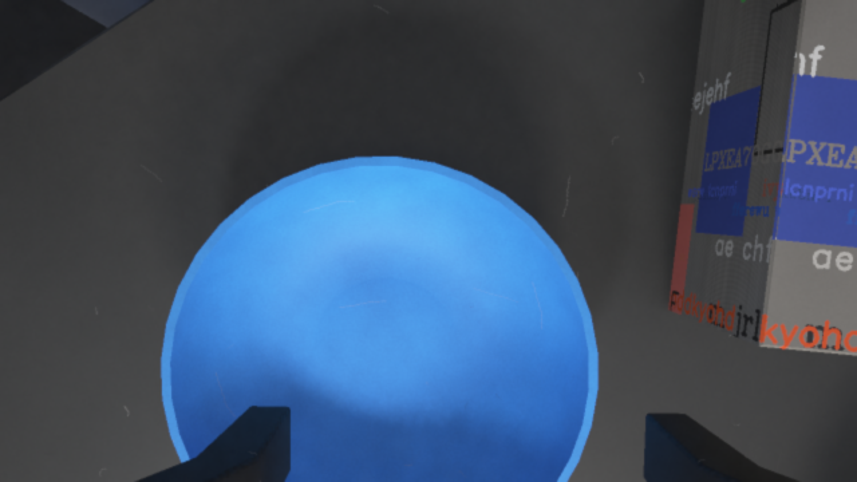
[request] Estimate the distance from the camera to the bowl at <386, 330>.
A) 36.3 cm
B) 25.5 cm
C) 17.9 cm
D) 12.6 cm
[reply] B
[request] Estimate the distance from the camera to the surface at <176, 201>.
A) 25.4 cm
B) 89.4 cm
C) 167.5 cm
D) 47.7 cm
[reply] A
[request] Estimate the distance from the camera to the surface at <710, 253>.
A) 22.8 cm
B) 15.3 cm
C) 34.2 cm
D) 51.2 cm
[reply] A
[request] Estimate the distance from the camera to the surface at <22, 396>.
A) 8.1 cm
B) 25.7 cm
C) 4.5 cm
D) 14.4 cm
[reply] B
